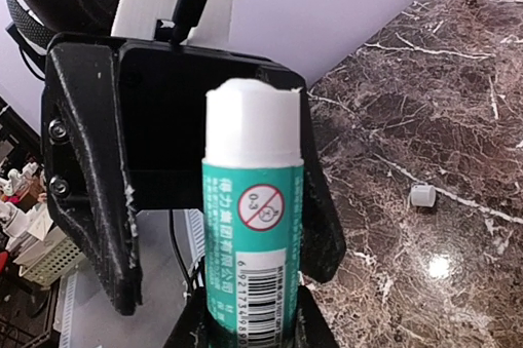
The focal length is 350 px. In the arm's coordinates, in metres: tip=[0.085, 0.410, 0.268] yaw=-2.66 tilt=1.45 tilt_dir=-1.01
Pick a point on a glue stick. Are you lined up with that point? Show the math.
Glue stick: pixel (250, 215)
Spot straight below the gripper: (250, 301)
Error right in the image: about 0.022 m
Error up in the image: about -0.001 m
Image right, in the arm's axes = (cos(yaw), sin(yaw)) = (cos(-2.66), sin(-2.66)) = (-0.886, -0.463)
Image up, in the arm's axes = (-sin(yaw), cos(yaw)) = (0.463, -0.886)
Move = error right * image right + error up * image up = 0.022 * (-0.886, -0.463) + (-0.001) * (0.463, -0.886) = (-0.020, -0.009) m
Target = tip + move = (0.085, 0.410) + (-0.020, -0.009) = (0.065, 0.401) m
Distance to move = sqrt((-0.020)^2 + (-0.009)^2) = 0.022 m
Lined up (within 0.02 m)? 0.022 >= 0.02, so no
